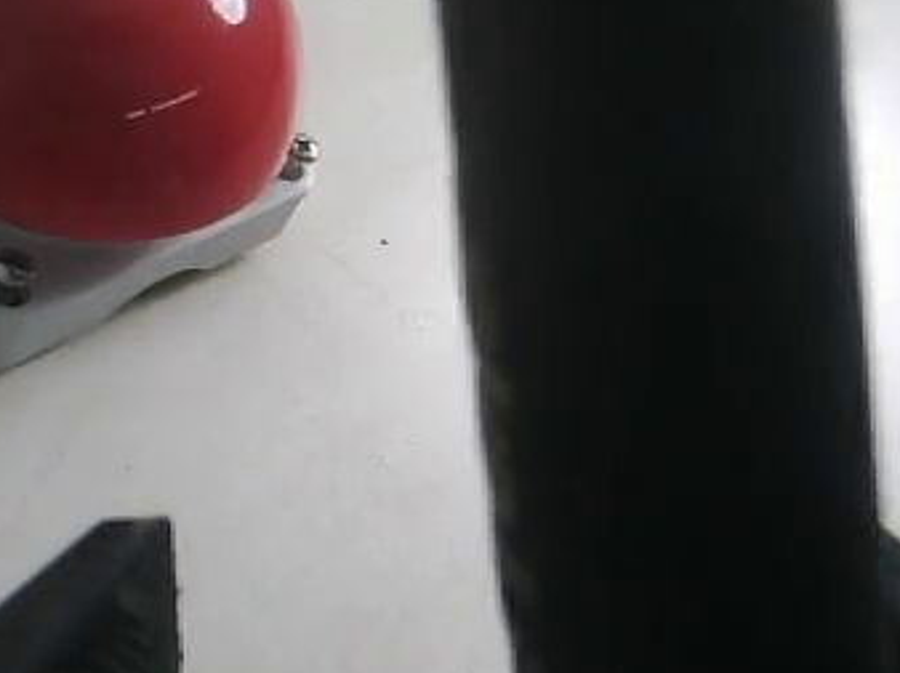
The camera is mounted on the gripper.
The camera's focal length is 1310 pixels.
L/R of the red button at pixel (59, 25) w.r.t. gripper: Left
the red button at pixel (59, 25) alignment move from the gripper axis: 77 millimetres left, then 30 millimetres up
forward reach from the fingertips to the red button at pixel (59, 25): 131 millimetres
